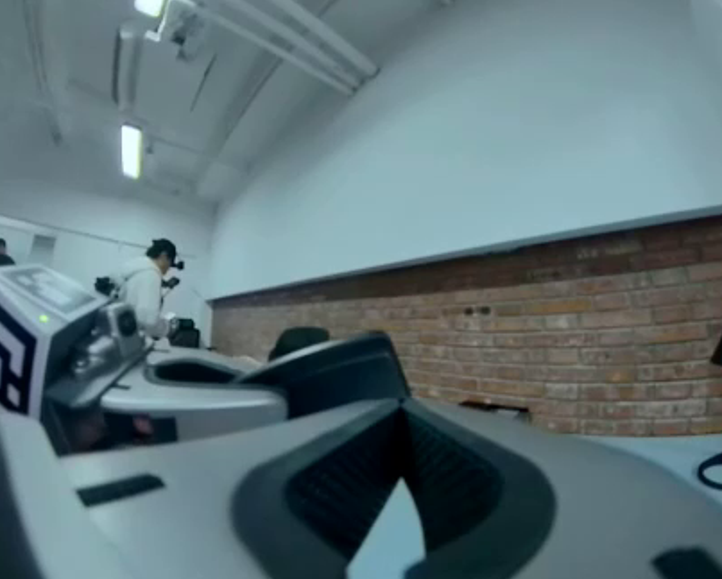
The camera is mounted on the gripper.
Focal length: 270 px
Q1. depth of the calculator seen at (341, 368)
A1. about 0.5ft

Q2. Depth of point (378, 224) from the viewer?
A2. about 4.1ft

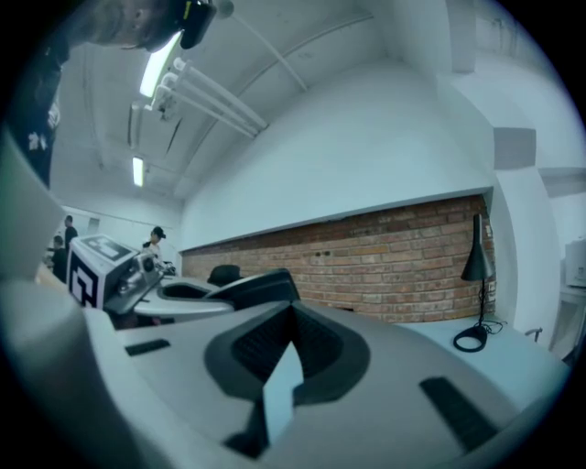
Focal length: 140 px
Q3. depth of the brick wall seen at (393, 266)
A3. about 2.2ft

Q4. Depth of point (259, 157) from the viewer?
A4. about 4.5ft

